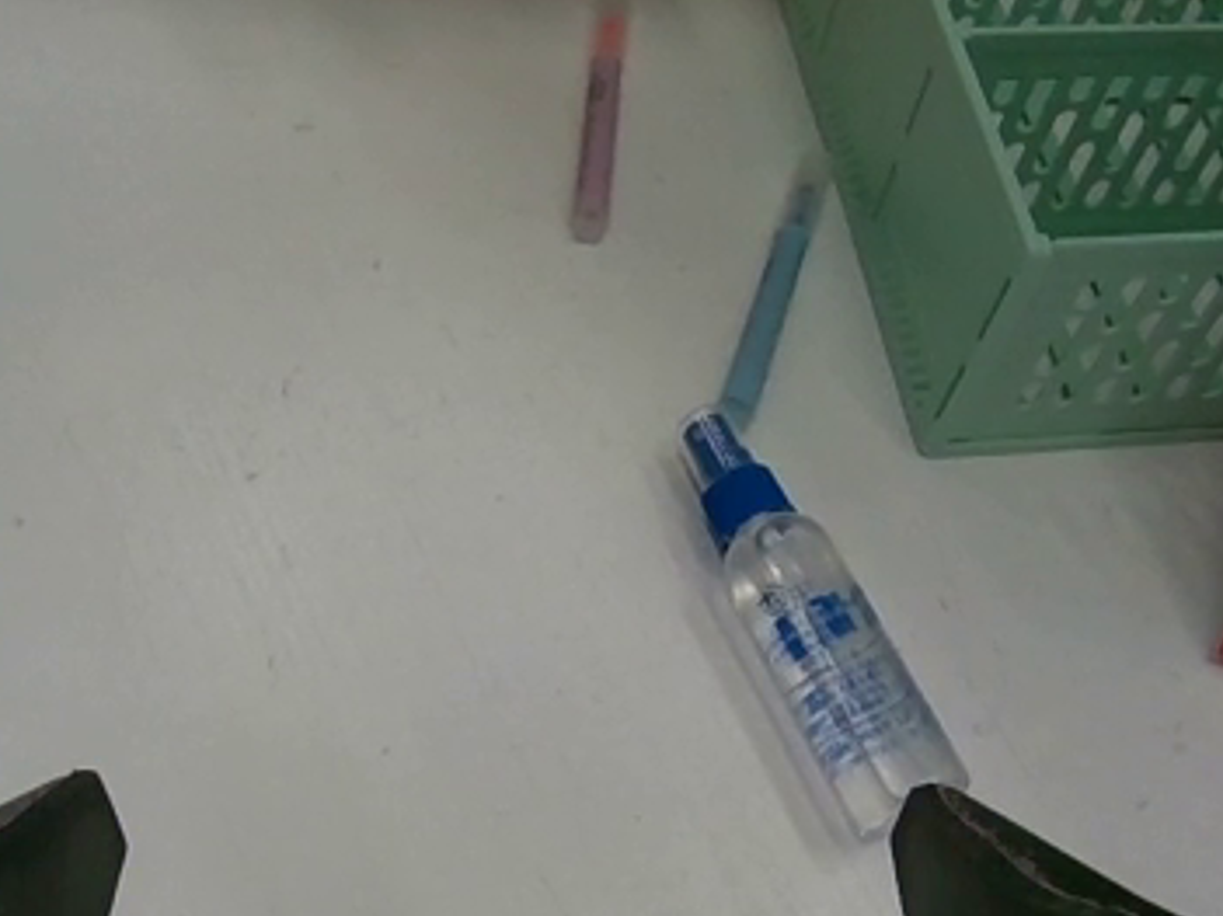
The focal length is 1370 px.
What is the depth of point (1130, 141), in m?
0.427
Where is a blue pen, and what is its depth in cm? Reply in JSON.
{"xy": [789, 245], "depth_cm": 45.0}
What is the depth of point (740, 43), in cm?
50.3
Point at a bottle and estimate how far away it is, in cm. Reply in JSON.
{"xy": [834, 680], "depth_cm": 35.7}
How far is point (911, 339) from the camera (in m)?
0.421
